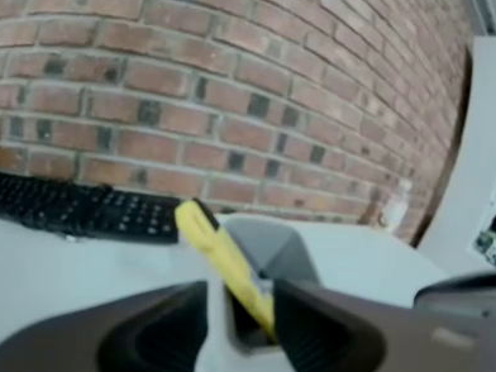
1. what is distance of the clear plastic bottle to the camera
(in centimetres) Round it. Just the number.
48
